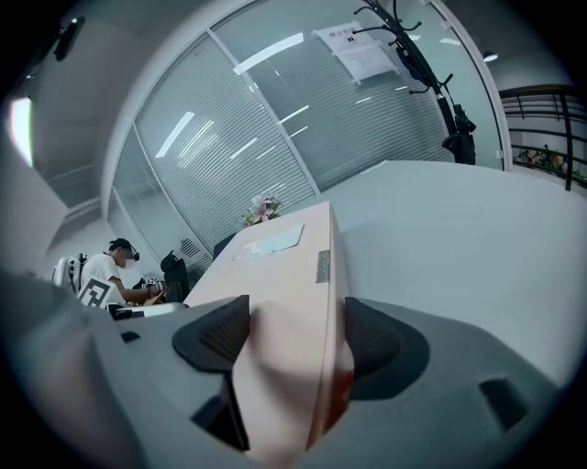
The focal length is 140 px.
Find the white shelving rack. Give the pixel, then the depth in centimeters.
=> This image doesn't seem to have a white shelving rack in it.
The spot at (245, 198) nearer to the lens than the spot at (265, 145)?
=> no
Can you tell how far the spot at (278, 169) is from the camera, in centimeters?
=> 80.0cm
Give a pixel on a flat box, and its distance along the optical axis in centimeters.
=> (284, 294), 10.2cm
